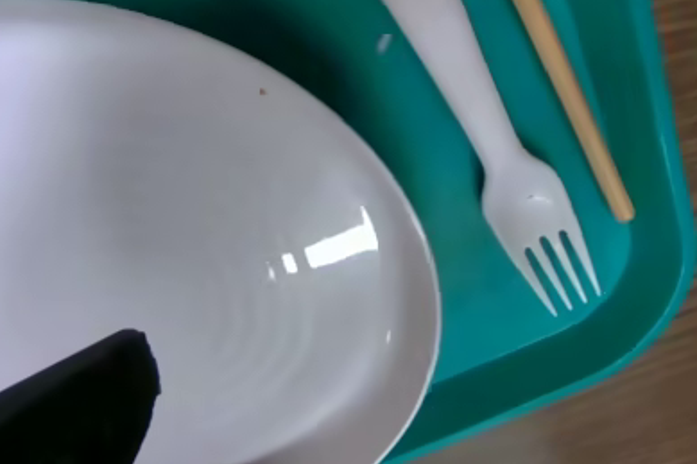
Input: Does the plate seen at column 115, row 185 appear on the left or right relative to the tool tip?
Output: Left
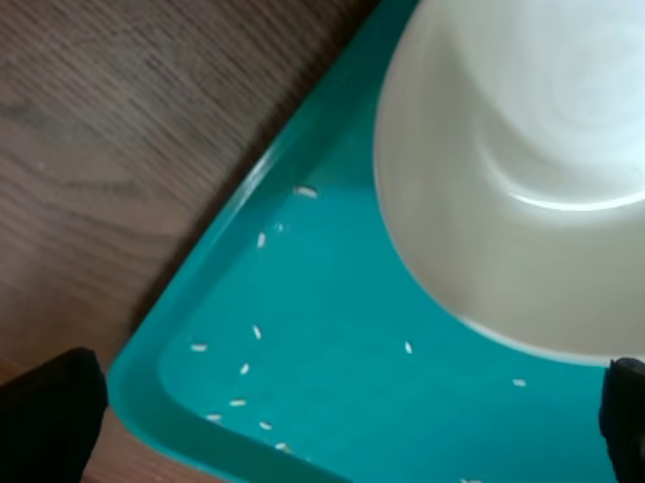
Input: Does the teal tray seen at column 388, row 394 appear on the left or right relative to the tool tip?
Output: Right
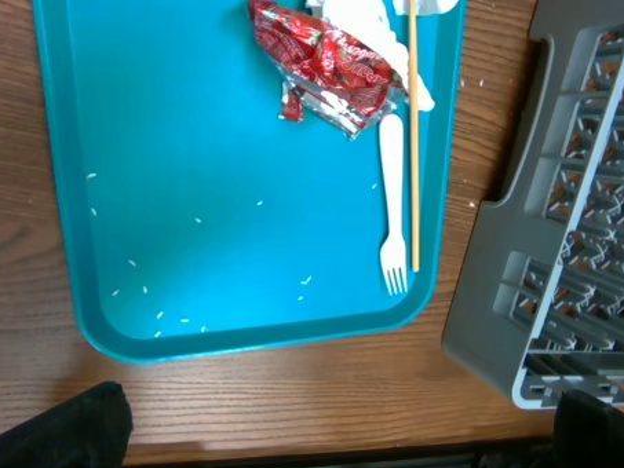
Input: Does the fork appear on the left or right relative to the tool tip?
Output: Right
